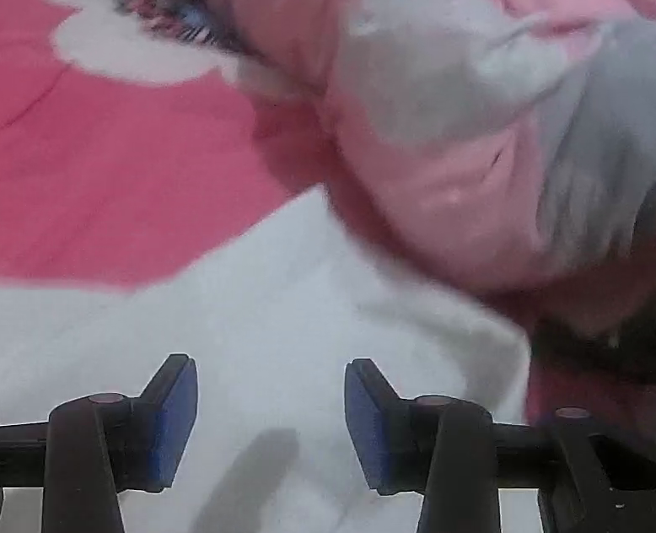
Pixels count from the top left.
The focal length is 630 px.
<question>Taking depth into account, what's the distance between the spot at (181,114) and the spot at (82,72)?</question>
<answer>They're about 5.9 cm apart.</answer>
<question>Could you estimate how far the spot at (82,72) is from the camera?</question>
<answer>The camera is 29.6 cm from the spot at (82,72).</answer>
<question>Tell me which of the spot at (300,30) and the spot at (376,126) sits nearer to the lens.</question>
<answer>Should be the spot at (376,126).</answer>
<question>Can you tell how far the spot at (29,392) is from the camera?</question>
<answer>I'd say 16.7 cm.</answer>
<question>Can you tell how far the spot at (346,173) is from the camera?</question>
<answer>That's 31.6 cm.</answer>
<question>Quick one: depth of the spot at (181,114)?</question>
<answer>Somewhere near 30.5 cm.</answer>
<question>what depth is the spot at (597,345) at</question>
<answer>Its depth is about 29.3 cm.</answer>
